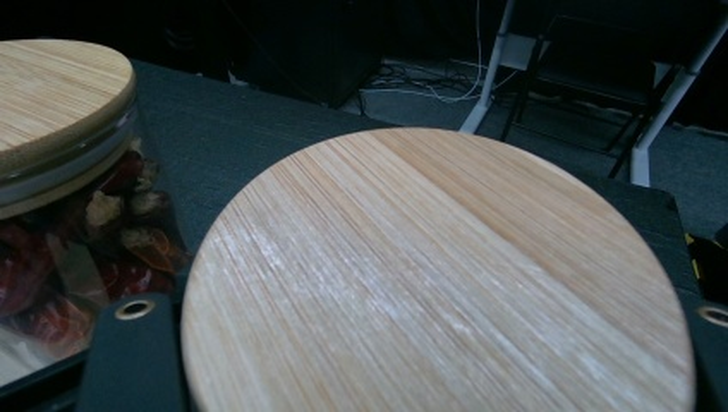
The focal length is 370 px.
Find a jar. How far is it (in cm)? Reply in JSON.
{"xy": [438, 275], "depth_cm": 6.7}
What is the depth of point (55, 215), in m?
0.087
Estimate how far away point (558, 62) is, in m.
1.425
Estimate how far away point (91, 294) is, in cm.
10.8
